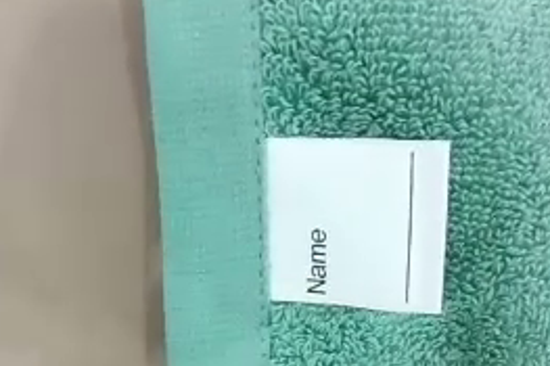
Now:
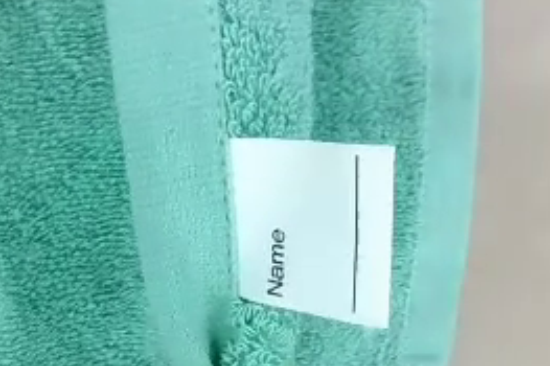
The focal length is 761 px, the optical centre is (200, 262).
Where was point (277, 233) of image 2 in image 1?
moved
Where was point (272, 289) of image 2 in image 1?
moved
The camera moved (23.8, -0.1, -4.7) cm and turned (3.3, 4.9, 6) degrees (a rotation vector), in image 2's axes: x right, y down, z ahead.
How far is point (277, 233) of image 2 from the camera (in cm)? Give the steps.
Same point in image 1: it moved, so can't triangulate
Estimated depth ~ 14.2 cm
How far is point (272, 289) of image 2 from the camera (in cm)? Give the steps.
Same point in image 1: it moved, so can't triangulate
Estimated depth ~ 14.4 cm
